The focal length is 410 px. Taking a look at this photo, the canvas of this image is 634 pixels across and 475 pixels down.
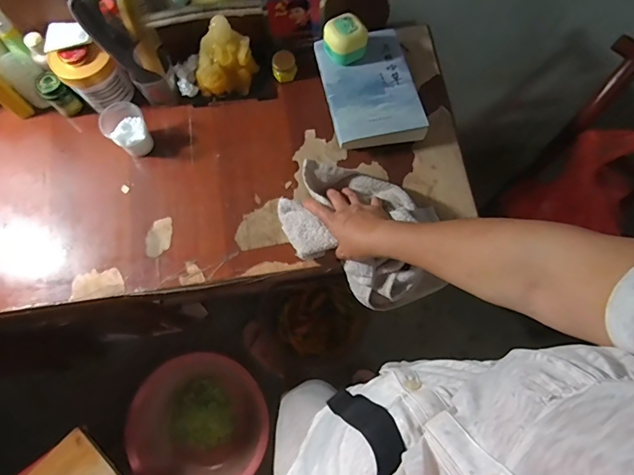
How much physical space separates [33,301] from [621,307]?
70.5 cm

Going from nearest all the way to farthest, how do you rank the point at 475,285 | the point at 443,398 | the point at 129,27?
the point at 443,398
the point at 475,285
the point at 129,27

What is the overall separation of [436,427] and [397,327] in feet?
3.202

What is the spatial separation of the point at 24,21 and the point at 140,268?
398 mm

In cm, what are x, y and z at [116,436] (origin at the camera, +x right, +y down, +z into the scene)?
(-58.2, 57.7, 119.2)

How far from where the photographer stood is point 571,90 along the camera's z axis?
103.8 cm

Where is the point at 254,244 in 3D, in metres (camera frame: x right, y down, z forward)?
(-0.096, 0.010, 0.635)

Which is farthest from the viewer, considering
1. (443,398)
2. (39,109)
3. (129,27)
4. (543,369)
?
(39,109)

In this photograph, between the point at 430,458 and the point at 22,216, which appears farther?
the point at 22,216

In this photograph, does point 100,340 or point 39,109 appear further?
point 100,340

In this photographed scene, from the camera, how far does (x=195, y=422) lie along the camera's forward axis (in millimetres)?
1154

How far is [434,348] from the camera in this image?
1.221m

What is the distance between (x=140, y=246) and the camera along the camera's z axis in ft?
2.079

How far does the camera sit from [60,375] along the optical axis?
113.1cm

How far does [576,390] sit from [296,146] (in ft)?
1.792

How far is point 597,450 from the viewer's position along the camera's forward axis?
187 mm

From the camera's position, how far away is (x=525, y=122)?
1.175 metres

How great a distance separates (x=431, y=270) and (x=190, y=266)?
36.2cm

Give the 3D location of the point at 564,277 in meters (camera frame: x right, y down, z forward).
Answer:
(0.180, 0.029, 0.300)

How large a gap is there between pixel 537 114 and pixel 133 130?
104.2cm

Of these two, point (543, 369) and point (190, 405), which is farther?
point (190, 405)

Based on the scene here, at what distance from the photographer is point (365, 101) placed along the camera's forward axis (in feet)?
2.164

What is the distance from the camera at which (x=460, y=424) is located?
27.4 cm
